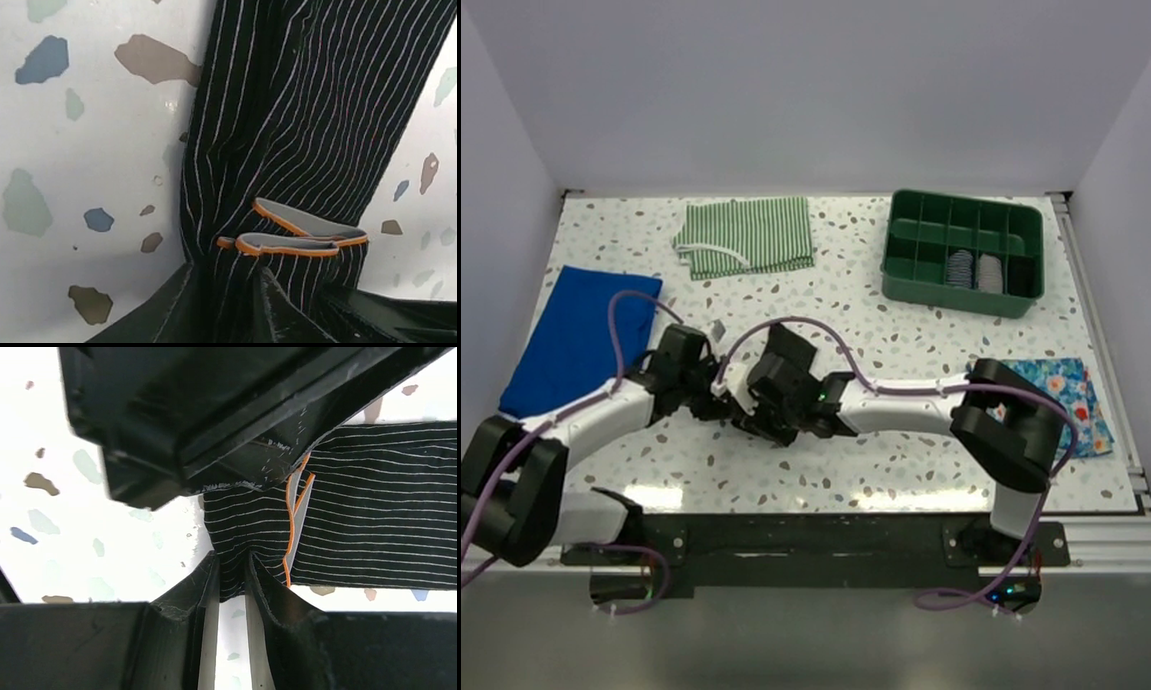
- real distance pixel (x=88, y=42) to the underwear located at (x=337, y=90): 9 cm
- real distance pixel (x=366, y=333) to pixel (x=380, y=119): 8 cm
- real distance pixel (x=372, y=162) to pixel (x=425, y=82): 4 cm
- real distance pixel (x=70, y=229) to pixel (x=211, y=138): 5 cm
